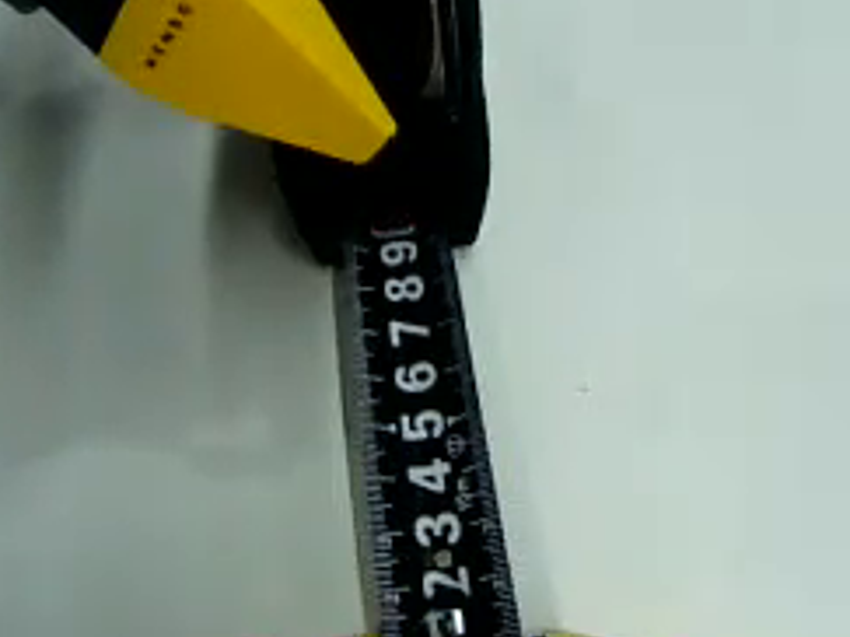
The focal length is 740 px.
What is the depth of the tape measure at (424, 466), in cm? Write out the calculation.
Actual size ≈ 2.3 cm
Endpoints: (358, 479), (489, 455)
Apparent size = √((489 − 358)² + (479 − 455)²) = 133 px
Depth = focal length × actual size ÷ apparent size = 740 × 2.3 ÷ 133 = 12.8 cm
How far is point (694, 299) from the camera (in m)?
0.159
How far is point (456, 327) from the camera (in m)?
0.145
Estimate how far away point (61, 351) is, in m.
0.162
